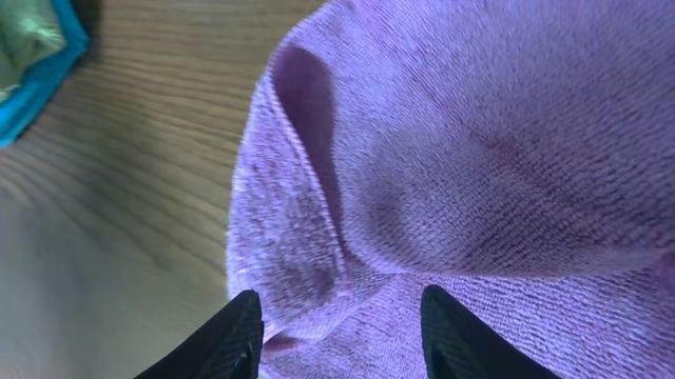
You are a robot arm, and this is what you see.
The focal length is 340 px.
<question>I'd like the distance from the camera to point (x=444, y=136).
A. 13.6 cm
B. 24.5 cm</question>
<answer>A</answer>
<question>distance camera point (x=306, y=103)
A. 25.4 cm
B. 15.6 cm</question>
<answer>B</answer>
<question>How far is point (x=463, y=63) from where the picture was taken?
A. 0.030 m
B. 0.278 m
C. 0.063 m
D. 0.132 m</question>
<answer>D</answer>
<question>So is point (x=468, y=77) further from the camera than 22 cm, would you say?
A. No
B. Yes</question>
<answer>A</answer>
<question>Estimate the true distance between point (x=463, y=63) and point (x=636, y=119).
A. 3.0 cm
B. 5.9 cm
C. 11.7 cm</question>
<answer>B</answer>
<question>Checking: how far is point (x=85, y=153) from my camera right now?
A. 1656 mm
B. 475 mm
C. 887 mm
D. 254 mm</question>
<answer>D</answer>
